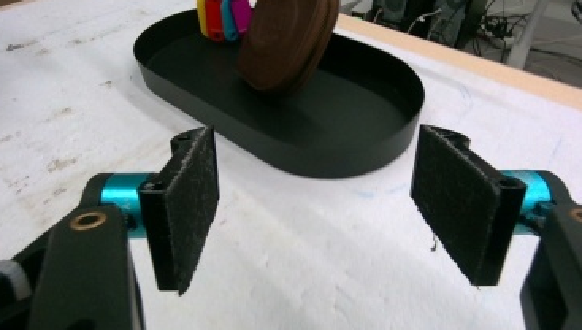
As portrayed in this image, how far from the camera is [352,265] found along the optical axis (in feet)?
0.661

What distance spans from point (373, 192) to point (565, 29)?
6.989ft

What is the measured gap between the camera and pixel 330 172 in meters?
0.244

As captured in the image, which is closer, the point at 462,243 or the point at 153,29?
the point at 462,243

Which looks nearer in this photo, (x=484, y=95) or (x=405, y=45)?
(x=484, y=95)

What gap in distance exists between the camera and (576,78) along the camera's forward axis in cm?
144.7

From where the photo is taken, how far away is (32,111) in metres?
0.318

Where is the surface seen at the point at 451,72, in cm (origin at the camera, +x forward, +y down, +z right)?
(34.5, -9.3, 16.0)

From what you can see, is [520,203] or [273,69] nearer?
[520,203]

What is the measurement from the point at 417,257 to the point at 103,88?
32.6 cm

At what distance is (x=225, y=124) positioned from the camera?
270 mm

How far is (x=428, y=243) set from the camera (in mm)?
211

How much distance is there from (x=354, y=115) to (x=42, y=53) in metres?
0.373

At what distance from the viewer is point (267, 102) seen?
0.319 meters

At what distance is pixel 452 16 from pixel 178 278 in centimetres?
174.8

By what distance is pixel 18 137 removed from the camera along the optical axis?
29.3cm

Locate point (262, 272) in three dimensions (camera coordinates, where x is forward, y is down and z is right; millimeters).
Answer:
(200, 63, -17)

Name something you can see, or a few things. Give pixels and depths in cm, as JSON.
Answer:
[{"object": "tray", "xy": [365, 148], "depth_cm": 23.1}]
